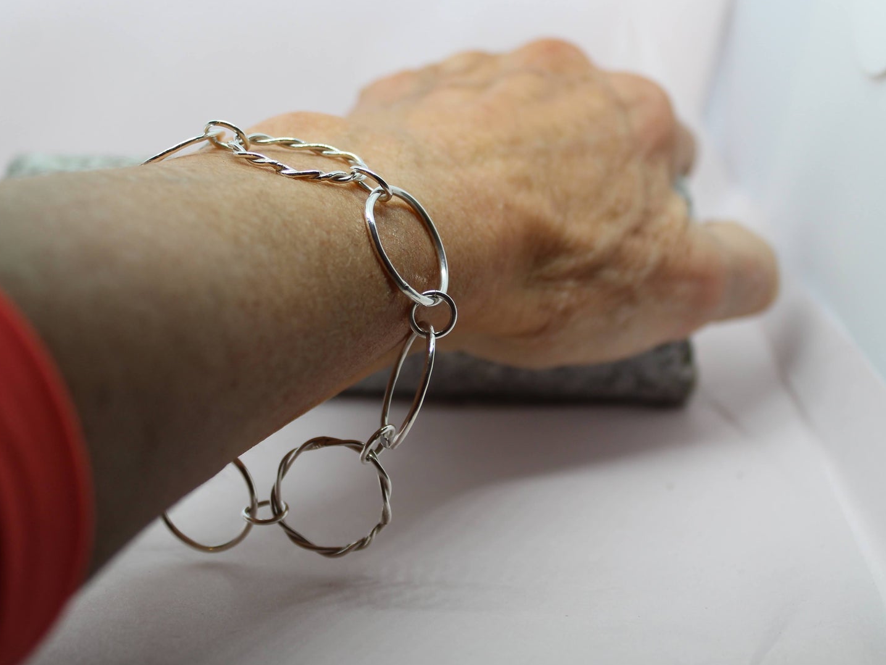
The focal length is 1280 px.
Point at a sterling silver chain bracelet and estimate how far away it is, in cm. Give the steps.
Pixel: (418, 330)
Endpoints: (335, 149), (342, 553)
Span in the image = √((342 - 335)² + (553 - 149)²) = 404 px
Real span ≈ 7.5 cm
Distance from the camera = focal length × real span / span in the image = 1280 × 7.5 / 404 = 23.8 cm
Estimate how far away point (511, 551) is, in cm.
27.6
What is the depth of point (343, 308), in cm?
21.6
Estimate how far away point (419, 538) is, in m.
0.279
